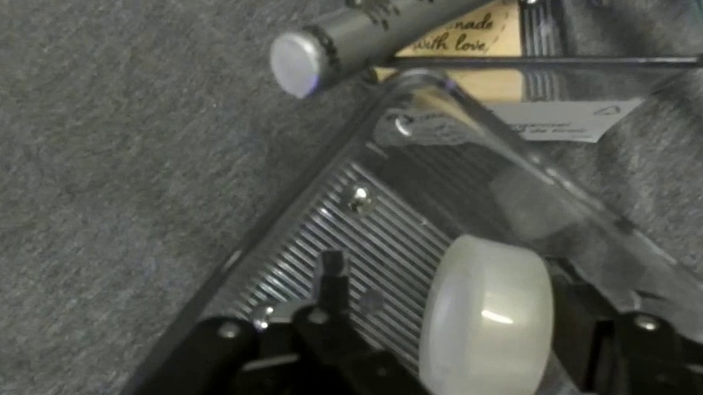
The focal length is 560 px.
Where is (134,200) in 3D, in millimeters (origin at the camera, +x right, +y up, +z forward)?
(-83, -1, 215)

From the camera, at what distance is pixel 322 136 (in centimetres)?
22.2

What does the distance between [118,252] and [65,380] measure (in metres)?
0.048

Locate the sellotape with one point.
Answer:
(493, 323)

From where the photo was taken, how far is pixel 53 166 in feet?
0.716

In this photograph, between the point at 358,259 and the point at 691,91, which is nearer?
the point at 358,259

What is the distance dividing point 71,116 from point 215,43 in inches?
2.53

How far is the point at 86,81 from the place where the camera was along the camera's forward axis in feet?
0.753

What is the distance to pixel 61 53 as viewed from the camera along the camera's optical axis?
23.3 cm

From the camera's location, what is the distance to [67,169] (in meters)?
0.218

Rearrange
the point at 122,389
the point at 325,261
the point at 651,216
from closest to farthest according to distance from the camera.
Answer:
the point at 325,261 → the point at 122,389 → the point at 651,216

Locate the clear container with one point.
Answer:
(408, 223)

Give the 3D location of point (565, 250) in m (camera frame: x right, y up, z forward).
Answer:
(0.080, -0.020, 0.210)

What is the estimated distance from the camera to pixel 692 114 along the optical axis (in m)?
0.227

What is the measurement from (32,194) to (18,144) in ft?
0.072

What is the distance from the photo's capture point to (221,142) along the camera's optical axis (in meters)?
0.222

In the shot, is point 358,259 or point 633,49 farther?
point 633,49

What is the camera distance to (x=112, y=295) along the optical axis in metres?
0.203

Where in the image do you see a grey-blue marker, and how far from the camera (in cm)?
(423, 14), 16.2 cm

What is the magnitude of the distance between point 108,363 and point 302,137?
0.108 meters
